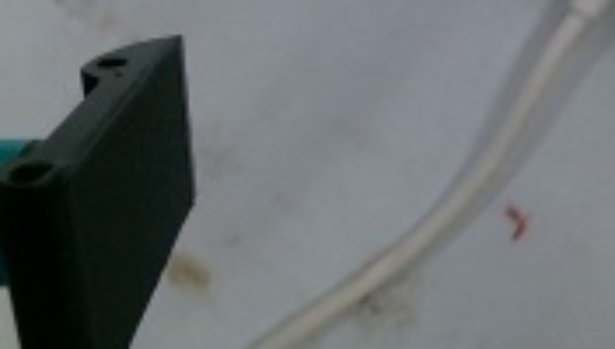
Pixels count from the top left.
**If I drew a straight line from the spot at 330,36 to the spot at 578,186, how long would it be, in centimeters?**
Approximately 9.6 cm.

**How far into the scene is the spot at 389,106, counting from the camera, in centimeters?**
Approximately 24.9 cm.

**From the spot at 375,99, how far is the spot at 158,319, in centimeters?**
Approximately 10.8 cm.

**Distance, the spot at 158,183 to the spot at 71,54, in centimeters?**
Approximately 17.1 cm.

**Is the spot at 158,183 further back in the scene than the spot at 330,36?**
No.

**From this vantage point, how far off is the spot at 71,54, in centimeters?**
Approximately 26.0 cm.

